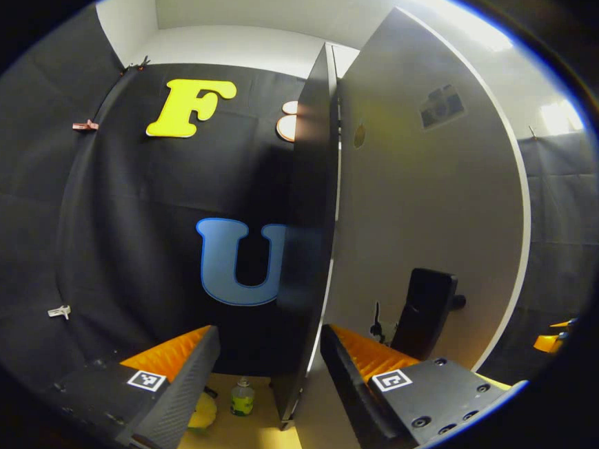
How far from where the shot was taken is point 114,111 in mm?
474

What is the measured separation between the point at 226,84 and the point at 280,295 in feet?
2.902

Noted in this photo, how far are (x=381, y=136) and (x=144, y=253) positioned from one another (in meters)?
0.686

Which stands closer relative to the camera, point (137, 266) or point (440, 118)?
point (440, 118)

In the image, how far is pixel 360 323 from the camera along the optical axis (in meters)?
0.242

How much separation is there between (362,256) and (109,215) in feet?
2.306

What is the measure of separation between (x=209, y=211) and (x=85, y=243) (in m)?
0.449

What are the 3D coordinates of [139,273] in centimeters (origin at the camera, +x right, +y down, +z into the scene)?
(-48.7, 17.6, 53.2)

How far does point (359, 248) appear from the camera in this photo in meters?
0.285

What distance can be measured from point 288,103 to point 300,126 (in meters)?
0.244

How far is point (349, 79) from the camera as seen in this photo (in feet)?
1.042

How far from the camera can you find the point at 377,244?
246 mm

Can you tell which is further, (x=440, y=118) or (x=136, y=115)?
(x=136, y=115)

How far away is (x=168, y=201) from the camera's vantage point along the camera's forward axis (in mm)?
581

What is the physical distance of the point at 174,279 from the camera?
0.577 meters

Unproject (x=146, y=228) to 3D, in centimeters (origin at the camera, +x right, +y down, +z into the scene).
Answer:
(-46.0, 1.5, 55.0)

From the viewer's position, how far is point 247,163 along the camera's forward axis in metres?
0.669

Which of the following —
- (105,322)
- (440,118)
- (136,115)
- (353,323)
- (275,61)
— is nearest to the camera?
(440,118)

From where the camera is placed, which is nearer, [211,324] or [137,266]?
[137,266]

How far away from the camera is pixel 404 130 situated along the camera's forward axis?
19.7 cm

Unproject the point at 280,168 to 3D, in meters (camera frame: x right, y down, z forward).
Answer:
(-0.058, -0.210, 0.699)

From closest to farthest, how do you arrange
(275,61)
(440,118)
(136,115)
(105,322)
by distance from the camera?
(440,118) → (105,322) → (136,115) → (275,61)

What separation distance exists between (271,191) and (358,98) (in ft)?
1.471
